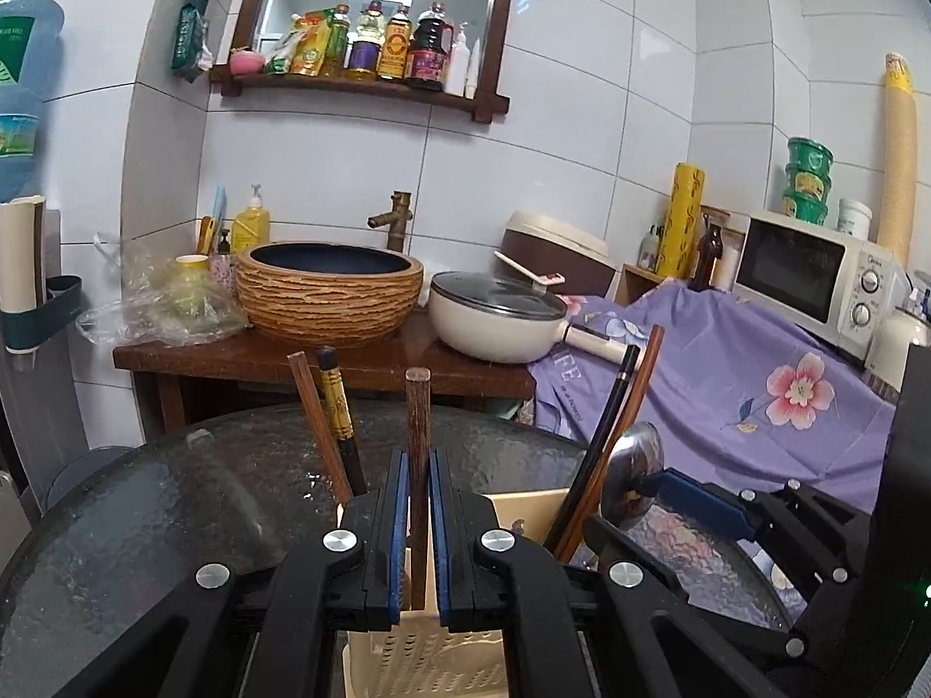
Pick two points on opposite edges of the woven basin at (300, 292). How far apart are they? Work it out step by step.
Real size ≈ 33.6 cm
Edge pixels: (238, 289), (416, 299)
Size in pixels = √((416 - 238)² + (299 - 289)²) = 178 px
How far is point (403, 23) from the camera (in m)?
0.773
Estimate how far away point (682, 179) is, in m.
0.955
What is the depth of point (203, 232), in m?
0.914
